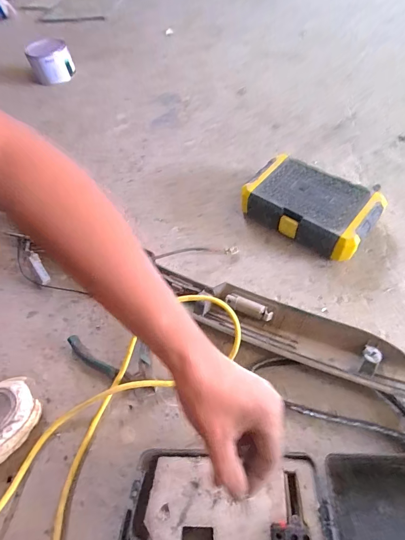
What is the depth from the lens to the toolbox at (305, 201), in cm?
59.6
